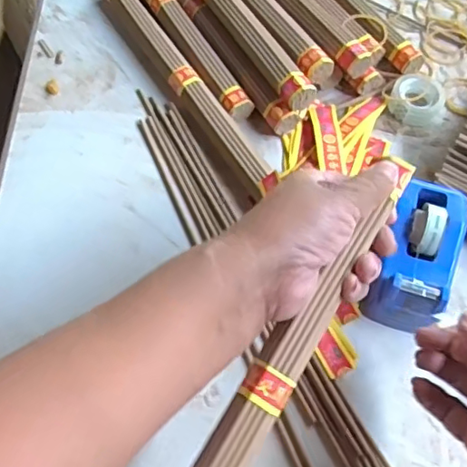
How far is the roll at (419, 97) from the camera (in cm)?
51.0
